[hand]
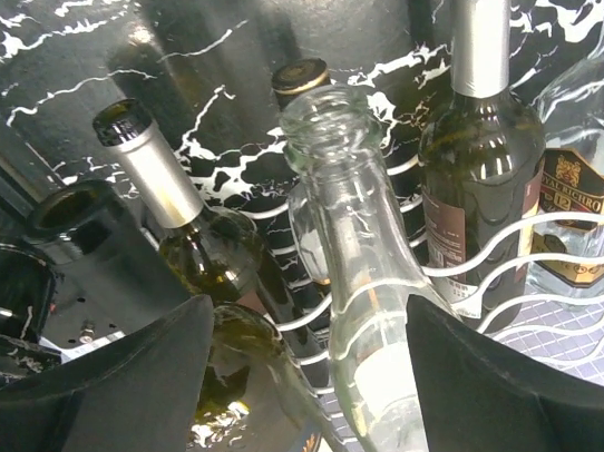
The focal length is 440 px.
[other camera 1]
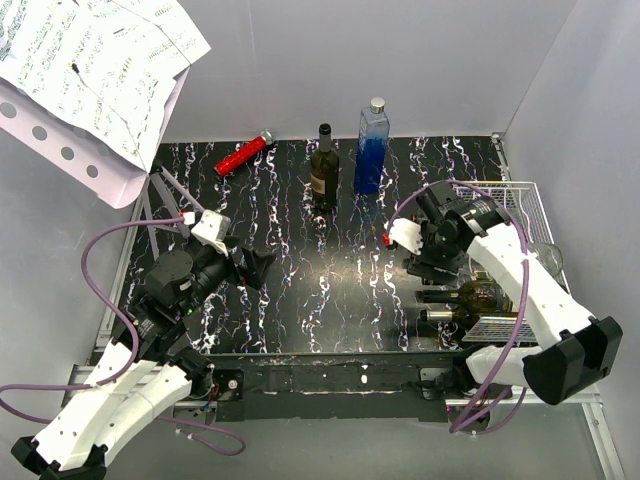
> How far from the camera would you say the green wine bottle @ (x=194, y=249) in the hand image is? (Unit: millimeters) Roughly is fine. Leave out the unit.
261
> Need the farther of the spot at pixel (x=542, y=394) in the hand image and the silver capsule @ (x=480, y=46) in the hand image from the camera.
silver capsule @ (x=480, y=46) in the hand image
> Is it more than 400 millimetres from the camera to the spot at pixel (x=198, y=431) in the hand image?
No
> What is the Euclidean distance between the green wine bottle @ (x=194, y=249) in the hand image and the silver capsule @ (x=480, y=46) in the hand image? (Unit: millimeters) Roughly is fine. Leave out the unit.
188
